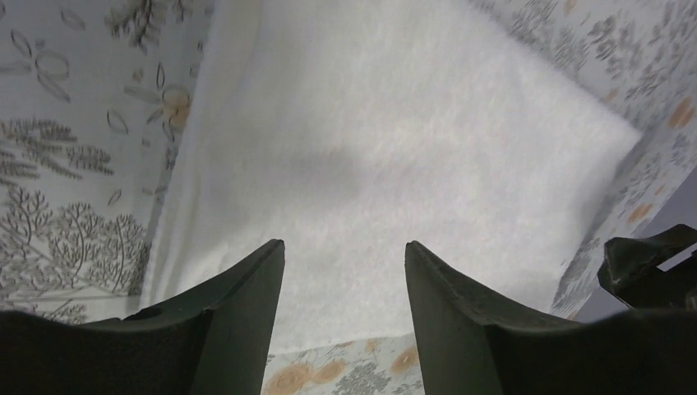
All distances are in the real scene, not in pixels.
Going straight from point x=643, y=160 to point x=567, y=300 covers 28.3 centimeters.
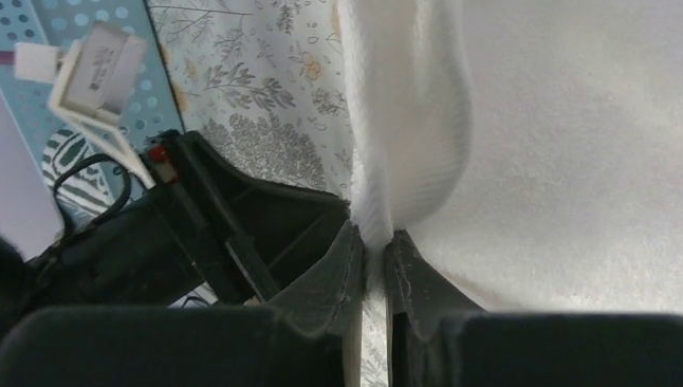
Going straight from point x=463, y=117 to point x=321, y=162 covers 18.3 centimeters.
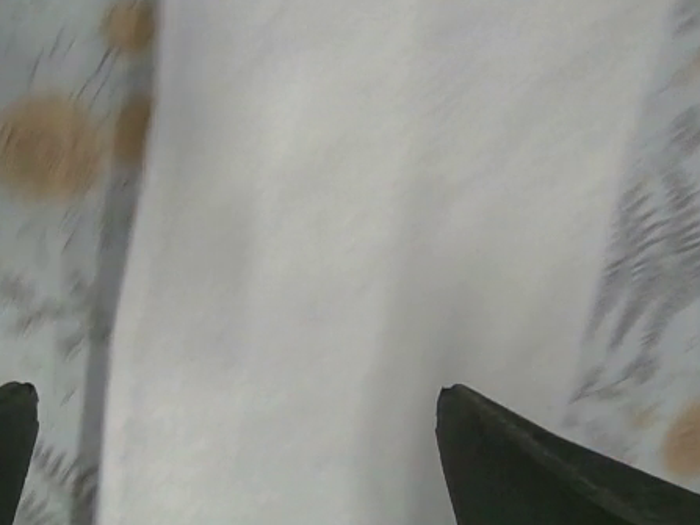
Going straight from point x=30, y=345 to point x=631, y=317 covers 29.5 centimeters.
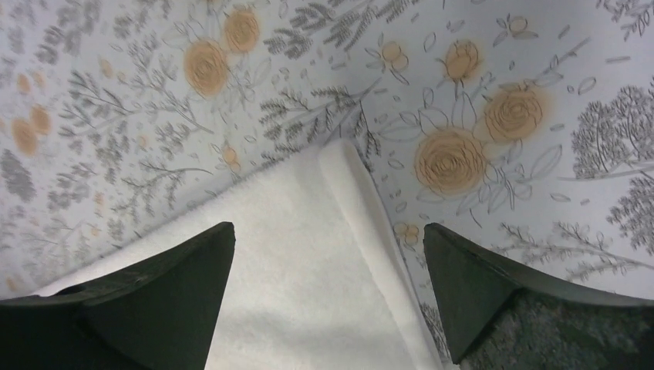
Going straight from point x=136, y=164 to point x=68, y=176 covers 10.7 centimeters.
